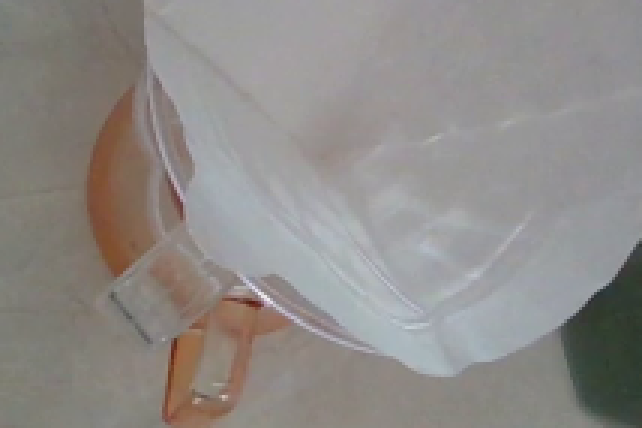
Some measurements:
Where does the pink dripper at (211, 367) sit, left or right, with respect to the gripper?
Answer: Left, no doubt.
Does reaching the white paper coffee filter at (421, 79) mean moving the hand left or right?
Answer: Right for the white paper coffee filter at (421, 79).
